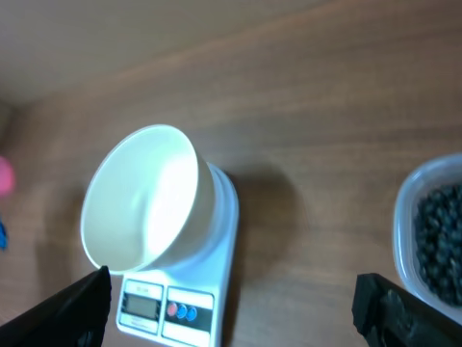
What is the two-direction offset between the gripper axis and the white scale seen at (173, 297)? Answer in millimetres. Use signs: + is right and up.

[-74, -207]

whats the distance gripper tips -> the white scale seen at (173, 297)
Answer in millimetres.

293

